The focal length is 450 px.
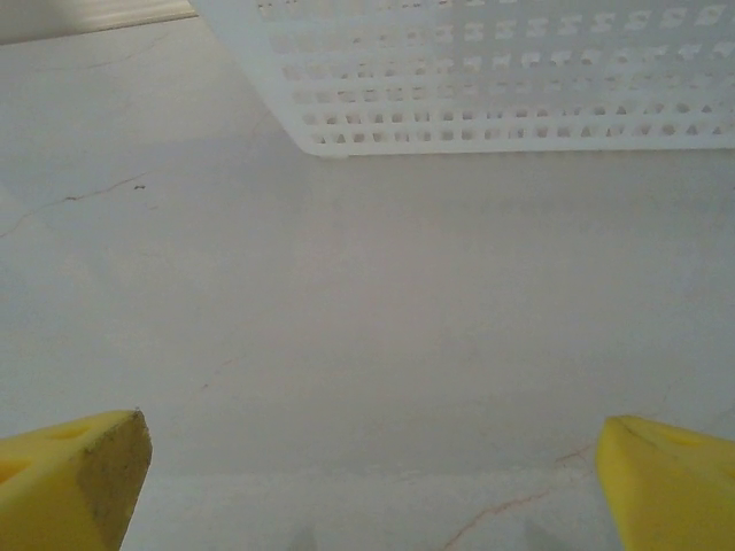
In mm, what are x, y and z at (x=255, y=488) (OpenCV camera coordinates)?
(-36, 69, 146)

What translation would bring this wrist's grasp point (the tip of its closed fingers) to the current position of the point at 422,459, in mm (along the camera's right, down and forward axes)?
(17, 25, 50)

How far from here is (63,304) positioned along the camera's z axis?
0.208 m

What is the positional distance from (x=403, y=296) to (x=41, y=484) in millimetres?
135

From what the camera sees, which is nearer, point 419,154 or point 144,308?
point 144,308

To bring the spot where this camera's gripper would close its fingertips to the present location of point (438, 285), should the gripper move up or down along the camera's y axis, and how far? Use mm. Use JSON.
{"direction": "up", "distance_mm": 30}

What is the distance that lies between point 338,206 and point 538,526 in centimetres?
15.4

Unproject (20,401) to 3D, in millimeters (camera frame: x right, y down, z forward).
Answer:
(-139, 50, 179)

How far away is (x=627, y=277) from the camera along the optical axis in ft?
0.568

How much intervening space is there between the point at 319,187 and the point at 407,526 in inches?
6.22

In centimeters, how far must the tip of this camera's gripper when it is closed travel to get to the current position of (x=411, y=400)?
6.5

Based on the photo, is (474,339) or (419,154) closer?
(474,339)

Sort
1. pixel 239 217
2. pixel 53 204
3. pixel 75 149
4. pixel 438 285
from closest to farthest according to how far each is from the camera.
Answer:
pixel 438 285 → pixel 239 217 → pixel 53 204 → pixel 75 149

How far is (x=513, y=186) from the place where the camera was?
21.1 cm

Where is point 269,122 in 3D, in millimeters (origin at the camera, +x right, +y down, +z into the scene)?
(-58, -93, 274)

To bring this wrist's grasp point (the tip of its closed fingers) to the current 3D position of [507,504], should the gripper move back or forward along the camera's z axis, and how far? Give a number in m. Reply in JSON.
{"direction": "forward", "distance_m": 0.039}

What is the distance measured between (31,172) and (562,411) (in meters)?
0.324

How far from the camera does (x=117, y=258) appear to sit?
22.1cm

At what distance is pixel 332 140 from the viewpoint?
224 millimetres

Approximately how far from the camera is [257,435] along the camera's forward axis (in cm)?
15.7

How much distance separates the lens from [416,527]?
0.133 m

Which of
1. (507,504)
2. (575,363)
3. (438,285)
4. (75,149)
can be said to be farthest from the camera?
(75,149)

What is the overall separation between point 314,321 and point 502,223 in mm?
93

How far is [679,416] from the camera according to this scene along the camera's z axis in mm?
141

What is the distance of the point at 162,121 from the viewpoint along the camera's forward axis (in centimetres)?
29.4

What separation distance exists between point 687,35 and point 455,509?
17.3 cm
